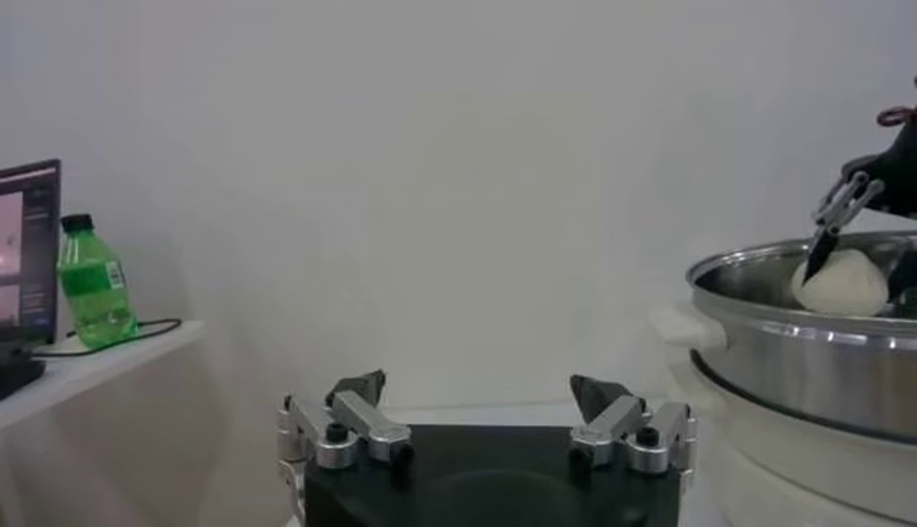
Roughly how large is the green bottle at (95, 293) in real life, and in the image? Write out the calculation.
True span: about 17.4 cm
Endpoints: (70, 214), (111, 344)
Span in pixels = sqrt((111 - 70)^2 + (344 - 214)^2) = 136 px
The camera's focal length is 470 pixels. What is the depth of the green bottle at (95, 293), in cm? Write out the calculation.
Distance from the camera = focal length * true span / span in pixels = 470 * 17.4 / 136 = 60.1 cm
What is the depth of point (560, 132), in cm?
62.1
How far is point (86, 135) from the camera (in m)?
0.784
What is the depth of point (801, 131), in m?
0.560
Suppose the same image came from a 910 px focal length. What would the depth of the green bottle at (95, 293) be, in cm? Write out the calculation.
Distance from the camera = focal length * true span / span in pixels = 910 * 17.4 / 136 = 116.4 cm
